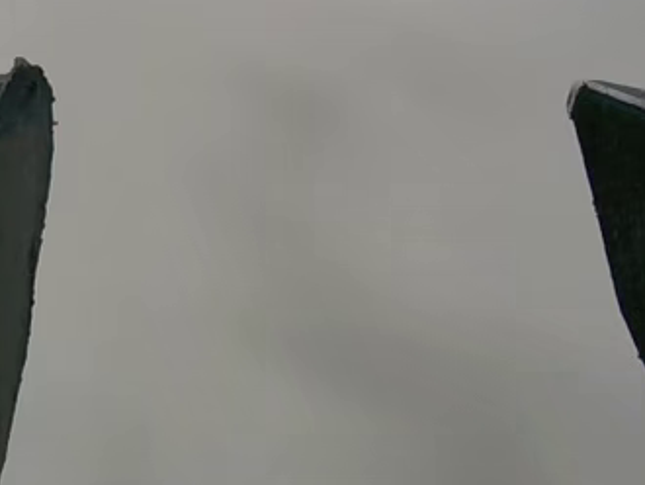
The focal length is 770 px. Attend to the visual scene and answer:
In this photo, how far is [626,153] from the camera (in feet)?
0.29

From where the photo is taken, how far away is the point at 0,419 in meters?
0.07

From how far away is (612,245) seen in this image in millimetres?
95

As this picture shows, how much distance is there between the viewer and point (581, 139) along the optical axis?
0.10 metres

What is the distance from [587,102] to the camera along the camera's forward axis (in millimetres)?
98
